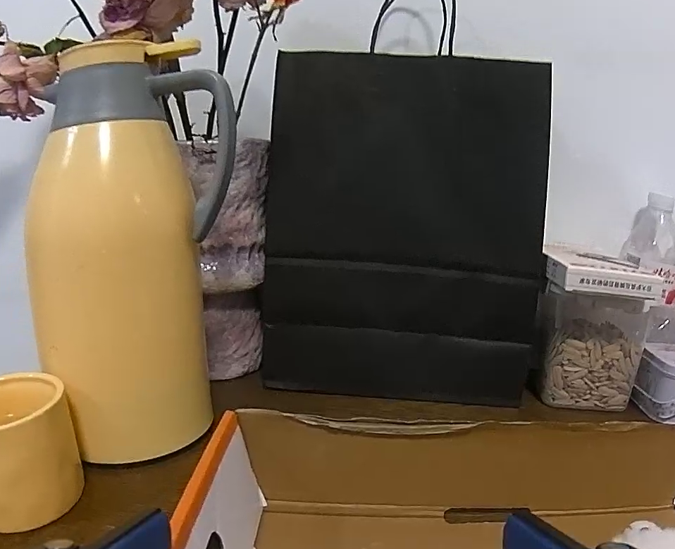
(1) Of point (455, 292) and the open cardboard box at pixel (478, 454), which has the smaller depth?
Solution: open cardboard box at pixel (478, 454)
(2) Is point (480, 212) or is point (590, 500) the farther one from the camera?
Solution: point (480, 212)
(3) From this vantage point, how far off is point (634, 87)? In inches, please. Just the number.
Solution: 19.8
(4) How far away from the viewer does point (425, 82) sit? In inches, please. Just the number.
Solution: 17.3
